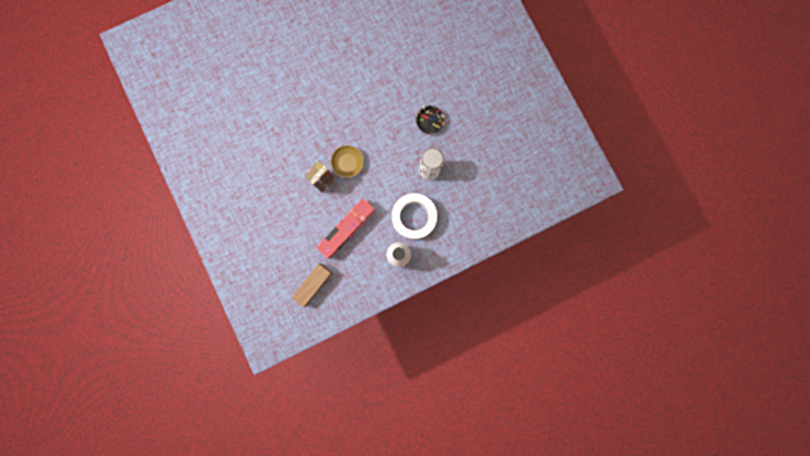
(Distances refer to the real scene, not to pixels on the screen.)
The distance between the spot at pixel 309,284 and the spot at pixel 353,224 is 18.3 centimetres.
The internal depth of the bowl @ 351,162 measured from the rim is 2.0 centimetres.
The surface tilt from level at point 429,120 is 0°.
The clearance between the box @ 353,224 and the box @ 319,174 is 9.6 centimetres.
